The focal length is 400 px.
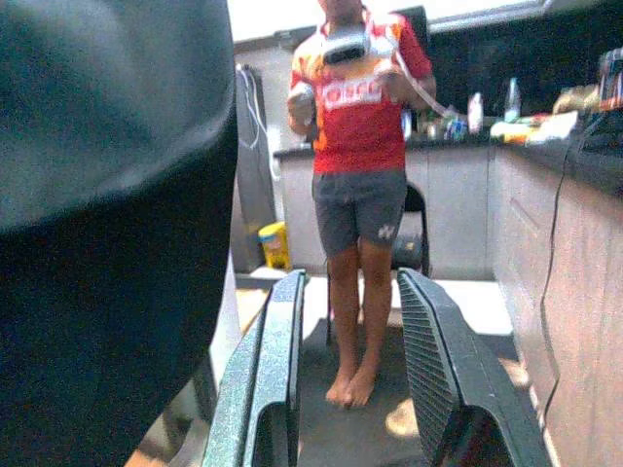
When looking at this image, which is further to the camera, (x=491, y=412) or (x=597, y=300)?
(x=597, y=300)

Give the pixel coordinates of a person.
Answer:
[354, 146]

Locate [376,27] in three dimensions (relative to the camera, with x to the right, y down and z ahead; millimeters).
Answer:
(204, -632, 1246)

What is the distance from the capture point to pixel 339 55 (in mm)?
1229

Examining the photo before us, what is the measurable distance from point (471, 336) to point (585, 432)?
923mm

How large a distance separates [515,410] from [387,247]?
50.34 inches

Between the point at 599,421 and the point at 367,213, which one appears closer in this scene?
the point at 599,421

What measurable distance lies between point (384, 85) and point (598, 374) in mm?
881

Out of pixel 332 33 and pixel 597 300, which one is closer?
pixel 597 300

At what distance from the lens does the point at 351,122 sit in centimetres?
128.0

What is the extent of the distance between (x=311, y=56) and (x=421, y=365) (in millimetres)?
1358

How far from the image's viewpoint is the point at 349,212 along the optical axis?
1342mm

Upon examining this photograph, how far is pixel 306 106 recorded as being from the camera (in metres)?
1.236

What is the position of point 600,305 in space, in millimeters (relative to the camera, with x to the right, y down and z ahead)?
(512, 138, 698)

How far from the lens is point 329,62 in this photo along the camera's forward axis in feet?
4.104

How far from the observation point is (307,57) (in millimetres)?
1321

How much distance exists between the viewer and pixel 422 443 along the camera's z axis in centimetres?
8.6

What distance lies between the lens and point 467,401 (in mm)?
68
